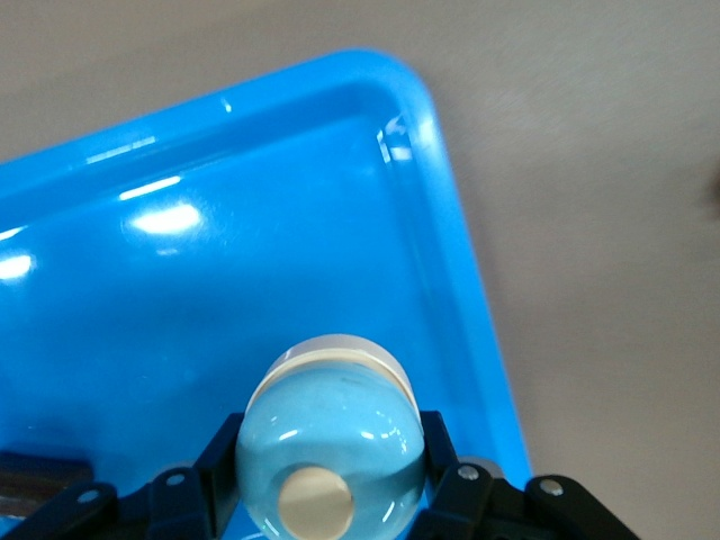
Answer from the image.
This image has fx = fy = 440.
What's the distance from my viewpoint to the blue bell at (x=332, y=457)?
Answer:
0.114m
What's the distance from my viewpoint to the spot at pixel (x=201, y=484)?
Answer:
0.113m
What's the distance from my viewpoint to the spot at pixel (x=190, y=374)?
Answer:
0.247m
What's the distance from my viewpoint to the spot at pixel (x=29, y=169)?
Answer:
0.199m
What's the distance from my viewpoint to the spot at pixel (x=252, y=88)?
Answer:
0.194m
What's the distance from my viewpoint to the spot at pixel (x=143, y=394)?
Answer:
0.249m
